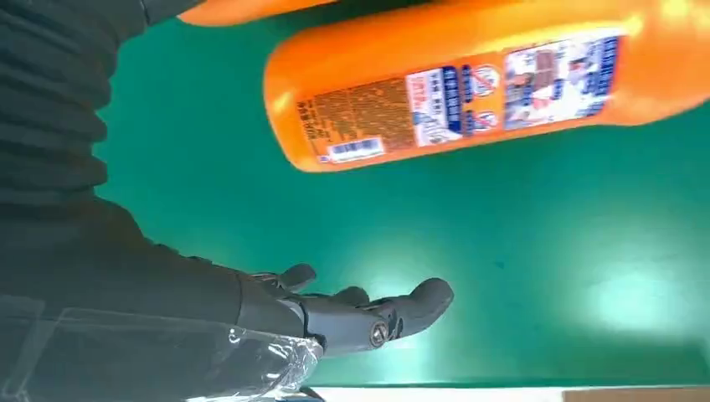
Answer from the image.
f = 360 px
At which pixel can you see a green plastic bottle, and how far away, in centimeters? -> I'd need a view that shows the green plastic bottle, and this one doesn't.
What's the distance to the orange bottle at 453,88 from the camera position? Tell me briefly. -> Somewhere near 18.4 centimetres.
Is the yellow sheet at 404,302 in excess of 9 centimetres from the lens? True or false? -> I can't answer that: there isn't a yellow sheet in the photo.
